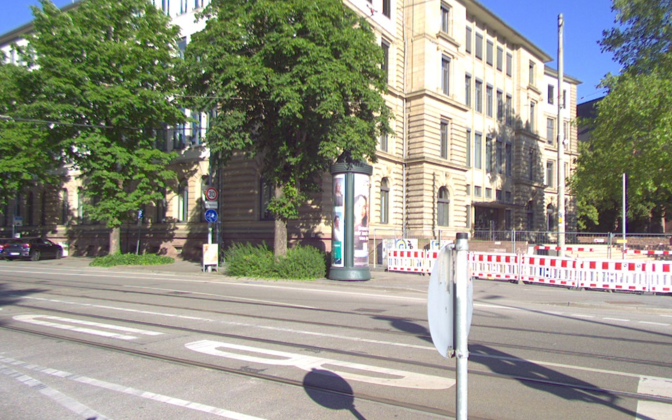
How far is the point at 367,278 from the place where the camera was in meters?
18.2

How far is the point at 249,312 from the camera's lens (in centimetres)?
1017

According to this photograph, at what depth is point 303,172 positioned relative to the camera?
19.1 m

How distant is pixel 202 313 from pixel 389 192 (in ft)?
77.8

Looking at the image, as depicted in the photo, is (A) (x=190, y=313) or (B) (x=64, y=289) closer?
(A) (x=190, y=313)

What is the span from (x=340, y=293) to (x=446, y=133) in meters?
23.2

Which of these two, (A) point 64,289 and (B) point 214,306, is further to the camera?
(A) point 64,289

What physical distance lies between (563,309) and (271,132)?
1277 centimetres

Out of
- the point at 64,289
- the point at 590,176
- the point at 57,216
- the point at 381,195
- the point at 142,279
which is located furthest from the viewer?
the point at 57,216

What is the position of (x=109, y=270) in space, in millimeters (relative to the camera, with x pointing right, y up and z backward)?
(-11261, -2973, -25051)

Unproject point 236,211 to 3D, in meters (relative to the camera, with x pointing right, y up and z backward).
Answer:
(-5.85, -0.12, -29.30)

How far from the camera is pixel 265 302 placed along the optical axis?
39.3ft

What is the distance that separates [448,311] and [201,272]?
16.0 meters

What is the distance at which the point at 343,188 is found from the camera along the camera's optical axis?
60.1ft

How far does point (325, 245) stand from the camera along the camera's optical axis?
25683mm

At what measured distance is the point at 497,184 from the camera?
40968 millimetres

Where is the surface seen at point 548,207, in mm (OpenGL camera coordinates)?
(23087, 261, -50600)

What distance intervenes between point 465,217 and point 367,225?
19198 millimetres

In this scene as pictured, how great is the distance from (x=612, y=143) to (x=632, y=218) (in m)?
45.6

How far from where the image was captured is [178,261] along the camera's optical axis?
32.2 m

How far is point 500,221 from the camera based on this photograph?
41.2 meters

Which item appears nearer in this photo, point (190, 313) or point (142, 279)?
point (190, 313)

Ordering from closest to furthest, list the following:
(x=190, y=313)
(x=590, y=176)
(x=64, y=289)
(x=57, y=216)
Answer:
1. (x=190, y=313)
2. (x=64, y=289)
3. (x=590, y=176)
4. (x=57, y=216)
